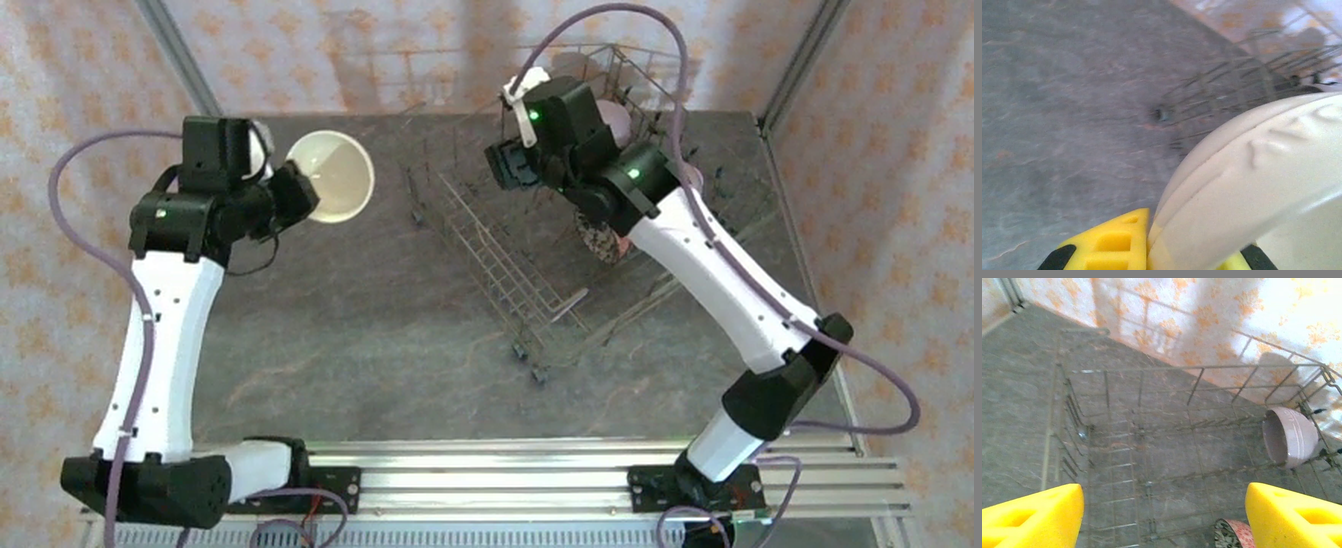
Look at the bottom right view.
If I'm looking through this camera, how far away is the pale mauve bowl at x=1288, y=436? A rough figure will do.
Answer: 35 centimeters
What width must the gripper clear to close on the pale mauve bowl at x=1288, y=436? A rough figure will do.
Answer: 11 centimeters
